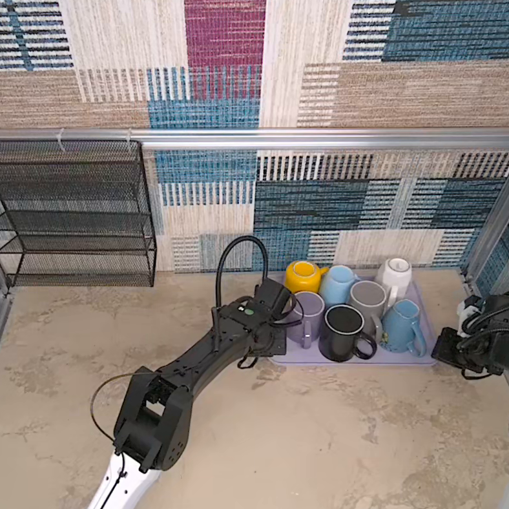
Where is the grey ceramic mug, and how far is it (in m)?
(371, 297), 1.030 m
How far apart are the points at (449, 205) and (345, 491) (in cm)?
69.5
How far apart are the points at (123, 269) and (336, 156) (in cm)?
57.9
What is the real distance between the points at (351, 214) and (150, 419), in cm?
72.8
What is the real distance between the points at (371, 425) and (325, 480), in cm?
15.1
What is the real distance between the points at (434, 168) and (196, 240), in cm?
55.6
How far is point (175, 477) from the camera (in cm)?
90.8
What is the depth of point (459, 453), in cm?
93.6
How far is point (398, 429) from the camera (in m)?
0.970
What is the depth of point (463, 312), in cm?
100.6
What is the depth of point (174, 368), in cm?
70.1
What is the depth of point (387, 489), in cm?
89.0
